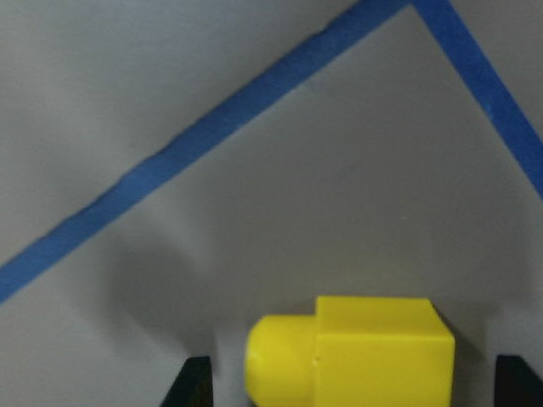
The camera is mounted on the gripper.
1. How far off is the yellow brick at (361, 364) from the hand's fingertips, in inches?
The gap is 1.4 in.
